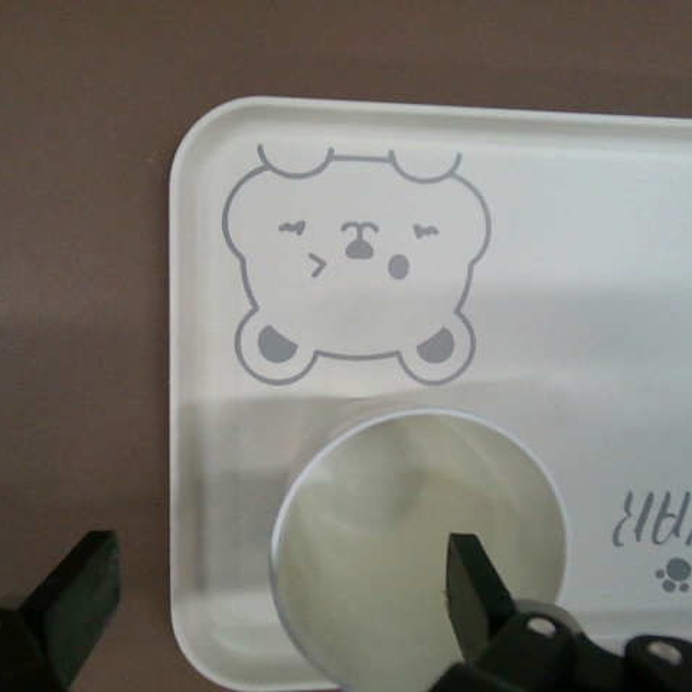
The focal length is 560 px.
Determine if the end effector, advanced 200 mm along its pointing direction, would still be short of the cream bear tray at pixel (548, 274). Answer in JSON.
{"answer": false}
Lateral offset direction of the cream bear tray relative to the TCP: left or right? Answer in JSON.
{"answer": "right"}
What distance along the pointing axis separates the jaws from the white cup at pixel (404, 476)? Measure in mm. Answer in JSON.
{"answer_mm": 57}
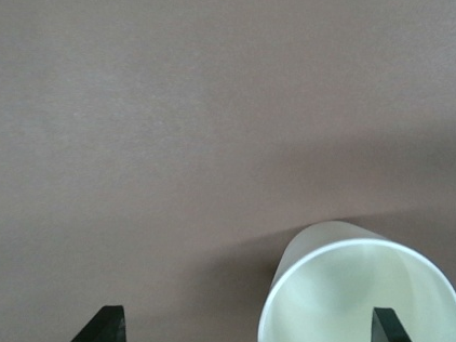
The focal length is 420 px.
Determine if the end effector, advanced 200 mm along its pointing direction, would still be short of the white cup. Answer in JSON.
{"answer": false}
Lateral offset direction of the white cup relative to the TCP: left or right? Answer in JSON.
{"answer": "right"}
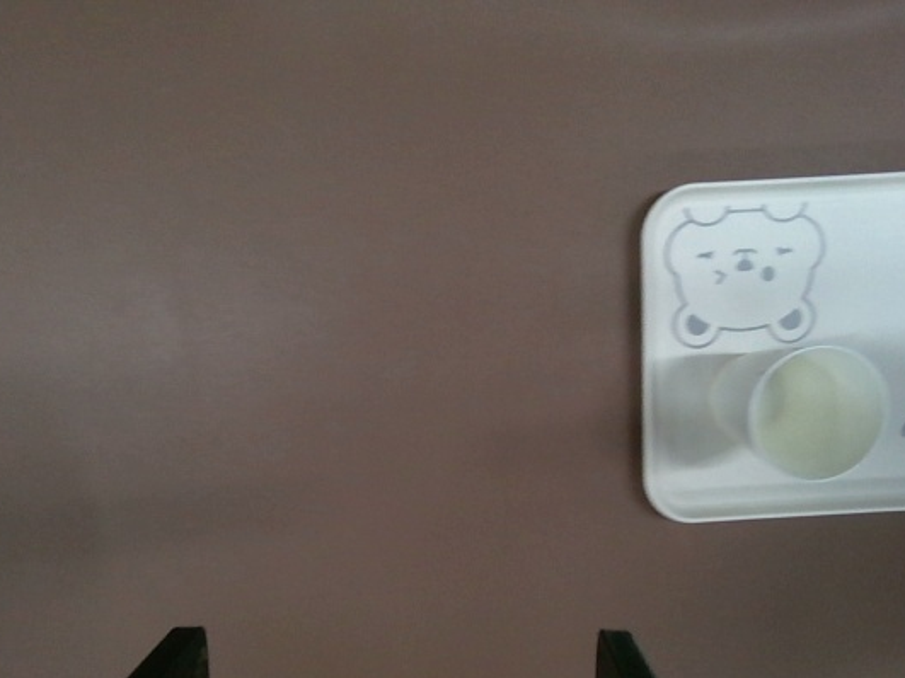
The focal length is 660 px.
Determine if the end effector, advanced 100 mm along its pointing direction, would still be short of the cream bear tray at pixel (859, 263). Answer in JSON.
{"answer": true}
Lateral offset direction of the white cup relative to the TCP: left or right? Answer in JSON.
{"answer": "right"}
